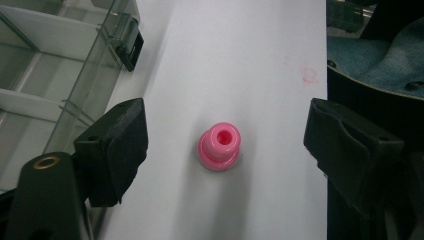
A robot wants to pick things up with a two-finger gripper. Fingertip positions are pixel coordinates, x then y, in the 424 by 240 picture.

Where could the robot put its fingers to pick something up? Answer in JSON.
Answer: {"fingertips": [[182, 133], [249, 172]]}

